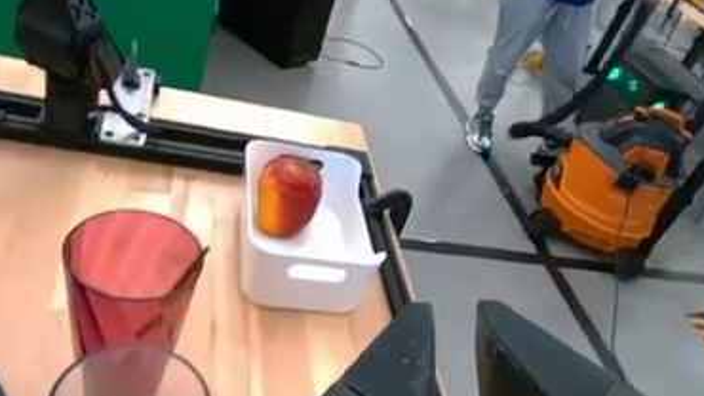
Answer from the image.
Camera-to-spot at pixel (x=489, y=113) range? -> About 2.80 metres.
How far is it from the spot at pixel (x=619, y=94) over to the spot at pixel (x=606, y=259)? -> 1.17 metres
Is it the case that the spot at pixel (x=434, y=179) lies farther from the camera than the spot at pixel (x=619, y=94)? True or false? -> false
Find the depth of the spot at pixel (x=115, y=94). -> Somewhere near 0.83 metres.
